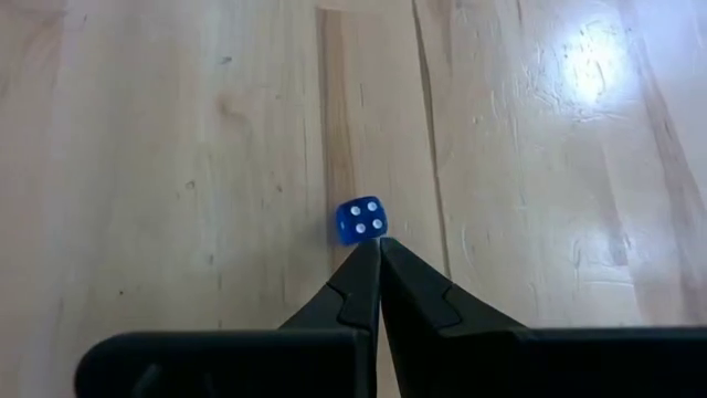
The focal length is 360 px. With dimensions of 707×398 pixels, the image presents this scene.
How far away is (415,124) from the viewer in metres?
0.145

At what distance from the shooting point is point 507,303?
137 mm

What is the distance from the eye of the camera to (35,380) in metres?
0.098

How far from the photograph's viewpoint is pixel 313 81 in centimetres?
13.9

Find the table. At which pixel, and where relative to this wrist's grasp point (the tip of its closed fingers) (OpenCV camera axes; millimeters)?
[595, 55], offset (112, -90, 70)

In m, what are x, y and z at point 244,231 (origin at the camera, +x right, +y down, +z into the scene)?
(-0.035, 0.011, 0.120)

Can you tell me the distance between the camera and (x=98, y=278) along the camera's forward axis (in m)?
0.107

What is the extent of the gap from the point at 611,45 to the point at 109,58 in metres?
0.227

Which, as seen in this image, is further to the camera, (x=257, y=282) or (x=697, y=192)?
(x=697, y=192)

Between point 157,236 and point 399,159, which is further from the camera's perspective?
point 399,159

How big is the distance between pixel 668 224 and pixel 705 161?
0.046 metres

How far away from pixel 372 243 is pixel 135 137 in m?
0.086

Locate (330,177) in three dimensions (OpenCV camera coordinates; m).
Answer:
(-0.007, -0.008, 0.132)

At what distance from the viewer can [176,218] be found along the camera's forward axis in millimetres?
116

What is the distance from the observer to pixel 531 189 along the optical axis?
0.151 metres

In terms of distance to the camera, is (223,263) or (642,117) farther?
(642,117)

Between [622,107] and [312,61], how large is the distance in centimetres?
15.2

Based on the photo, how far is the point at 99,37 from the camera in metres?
0.123
